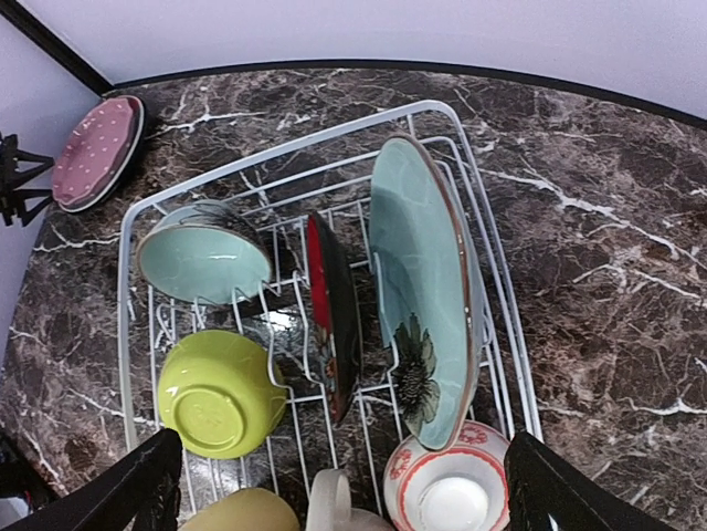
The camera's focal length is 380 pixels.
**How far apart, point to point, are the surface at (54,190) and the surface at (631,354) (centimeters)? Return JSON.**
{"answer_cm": 79.6}

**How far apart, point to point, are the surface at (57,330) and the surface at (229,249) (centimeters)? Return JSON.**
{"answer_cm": 38.5}

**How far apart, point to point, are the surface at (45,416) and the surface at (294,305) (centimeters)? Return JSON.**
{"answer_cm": 46.8}

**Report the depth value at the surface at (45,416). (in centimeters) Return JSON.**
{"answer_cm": 43.6}

